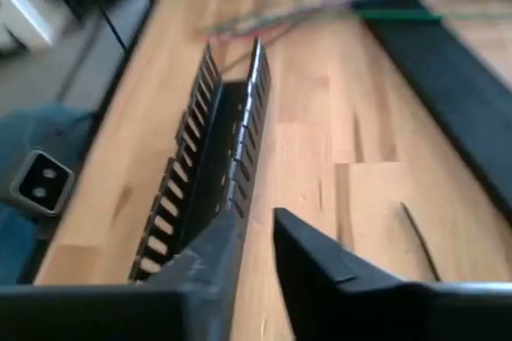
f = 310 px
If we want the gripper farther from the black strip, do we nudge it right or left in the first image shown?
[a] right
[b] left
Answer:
[b] left
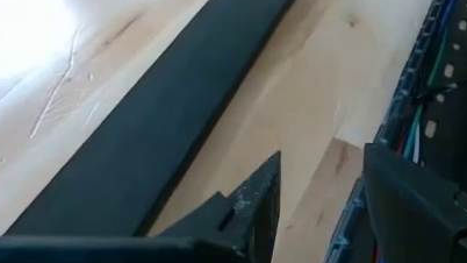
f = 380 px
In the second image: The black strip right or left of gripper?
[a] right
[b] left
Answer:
[b] left
